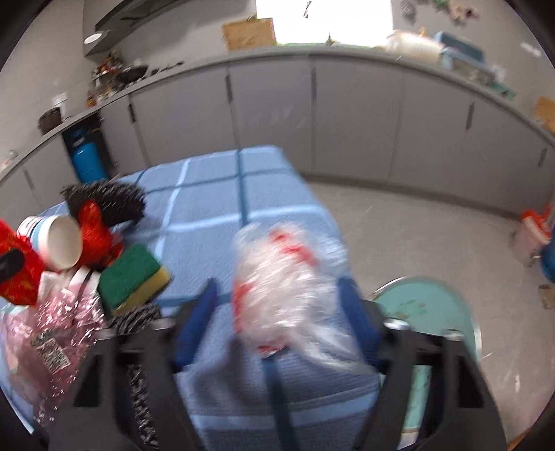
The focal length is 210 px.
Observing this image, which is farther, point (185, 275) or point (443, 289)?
point (443, 289)

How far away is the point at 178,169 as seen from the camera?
0.37m

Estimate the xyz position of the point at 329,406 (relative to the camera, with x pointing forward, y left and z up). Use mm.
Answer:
(99, -33, -114)

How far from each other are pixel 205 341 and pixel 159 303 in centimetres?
6.2

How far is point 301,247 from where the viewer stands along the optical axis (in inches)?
5.36

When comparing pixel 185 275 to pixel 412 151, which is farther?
pixel 412 151

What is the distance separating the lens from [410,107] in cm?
75.0

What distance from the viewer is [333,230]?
23.5 centimetres

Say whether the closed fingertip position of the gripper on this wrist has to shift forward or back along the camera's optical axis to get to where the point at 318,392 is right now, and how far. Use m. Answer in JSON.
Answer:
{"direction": "back", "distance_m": 0.021}

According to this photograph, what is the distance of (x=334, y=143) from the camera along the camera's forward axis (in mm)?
1001

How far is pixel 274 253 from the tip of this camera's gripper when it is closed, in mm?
22

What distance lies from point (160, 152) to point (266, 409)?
159.8 cm

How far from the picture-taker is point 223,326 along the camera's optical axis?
0.502ft

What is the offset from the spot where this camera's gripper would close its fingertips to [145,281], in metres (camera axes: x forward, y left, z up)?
(0.030, 0.119, -0.010)

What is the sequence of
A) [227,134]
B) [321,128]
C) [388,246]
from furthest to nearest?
[227,134] → [321,128] → [388,246]

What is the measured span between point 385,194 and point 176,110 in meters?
1.34

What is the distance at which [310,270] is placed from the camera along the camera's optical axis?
0.12 m

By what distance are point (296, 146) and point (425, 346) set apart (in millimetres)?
1120

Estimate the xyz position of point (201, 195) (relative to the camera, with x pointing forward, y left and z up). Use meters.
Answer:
(0.294, 0.111, 0.047)

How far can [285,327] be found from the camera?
105 mm

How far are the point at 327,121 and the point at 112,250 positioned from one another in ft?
3.34

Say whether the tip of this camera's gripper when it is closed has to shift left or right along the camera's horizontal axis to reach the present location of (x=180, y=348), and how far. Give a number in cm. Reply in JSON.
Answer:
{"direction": "left", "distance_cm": 3.8}

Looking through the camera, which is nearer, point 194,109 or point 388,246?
point 388,246

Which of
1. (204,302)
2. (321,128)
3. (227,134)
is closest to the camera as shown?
(204,302)

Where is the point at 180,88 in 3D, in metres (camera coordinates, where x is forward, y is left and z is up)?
(0.951, 0.567, 0.804)

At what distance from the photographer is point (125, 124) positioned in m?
1.17

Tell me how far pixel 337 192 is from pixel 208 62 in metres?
1.01
